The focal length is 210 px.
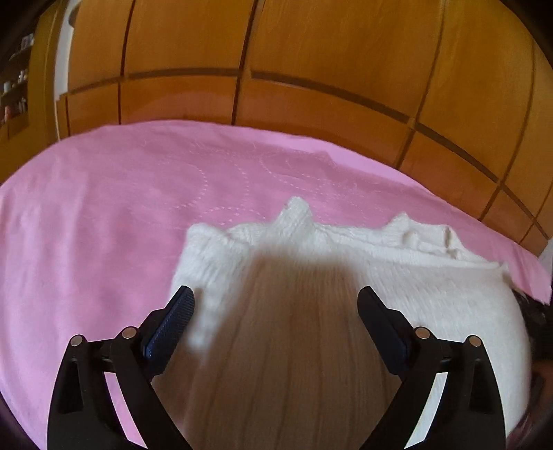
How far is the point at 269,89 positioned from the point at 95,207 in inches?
14.72

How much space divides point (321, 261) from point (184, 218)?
0.126m

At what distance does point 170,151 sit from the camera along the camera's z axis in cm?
28.1

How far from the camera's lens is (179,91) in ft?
1.232

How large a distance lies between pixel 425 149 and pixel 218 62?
49.2cm

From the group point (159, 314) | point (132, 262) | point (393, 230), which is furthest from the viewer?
point (393, 230)

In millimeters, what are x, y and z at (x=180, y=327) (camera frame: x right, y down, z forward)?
(-49, 48, 91)

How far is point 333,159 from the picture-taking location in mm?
353

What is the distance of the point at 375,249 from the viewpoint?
18.0 cm

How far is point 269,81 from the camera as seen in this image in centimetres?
35.2

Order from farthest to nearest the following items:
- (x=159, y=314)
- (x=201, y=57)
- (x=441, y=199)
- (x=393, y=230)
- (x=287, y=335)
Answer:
(x=441, y=199) > (x=201, y=57) > (x=393, y=230) > (x=287, y=335) > (x=159, y=314)

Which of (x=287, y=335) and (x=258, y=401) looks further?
(x=287, y=335)

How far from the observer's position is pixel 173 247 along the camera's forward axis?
0.517 feet

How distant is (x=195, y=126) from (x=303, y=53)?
264mm

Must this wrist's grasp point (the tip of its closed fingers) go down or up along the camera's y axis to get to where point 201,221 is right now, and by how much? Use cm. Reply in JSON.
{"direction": "up", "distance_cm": 4.4}

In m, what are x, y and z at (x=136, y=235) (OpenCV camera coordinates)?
(-0.124, 0.003, 0.157)

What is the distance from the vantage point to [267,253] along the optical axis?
15.4cm

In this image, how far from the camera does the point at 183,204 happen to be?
195 millimetres

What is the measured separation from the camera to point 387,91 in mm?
319

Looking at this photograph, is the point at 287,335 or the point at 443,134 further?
the point at 443,134

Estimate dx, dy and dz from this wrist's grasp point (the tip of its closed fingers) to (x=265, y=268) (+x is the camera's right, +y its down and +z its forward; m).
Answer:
(-0.009, -0.010, 0.015)

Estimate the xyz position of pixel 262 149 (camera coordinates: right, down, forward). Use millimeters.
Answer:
(-25, -134, 329)

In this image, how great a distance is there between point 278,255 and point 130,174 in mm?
227

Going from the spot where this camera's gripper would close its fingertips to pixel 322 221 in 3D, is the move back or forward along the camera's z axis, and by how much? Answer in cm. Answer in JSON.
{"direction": "forward", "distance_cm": 8.4}

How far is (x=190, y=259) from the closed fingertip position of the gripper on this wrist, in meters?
0.062

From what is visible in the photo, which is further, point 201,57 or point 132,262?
point 201,57

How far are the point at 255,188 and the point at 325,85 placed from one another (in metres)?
0.288
